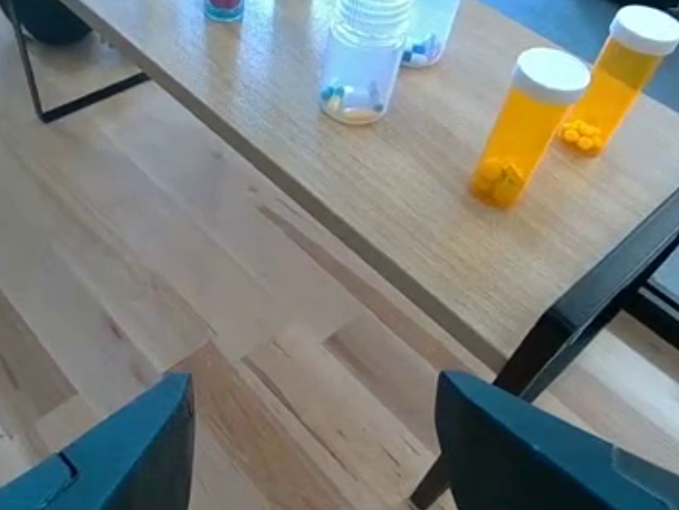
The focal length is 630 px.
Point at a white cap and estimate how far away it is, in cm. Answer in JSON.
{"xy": [645, 29], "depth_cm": 24.8}
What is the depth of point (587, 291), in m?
0.200
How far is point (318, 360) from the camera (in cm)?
38.5
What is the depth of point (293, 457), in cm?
34.7
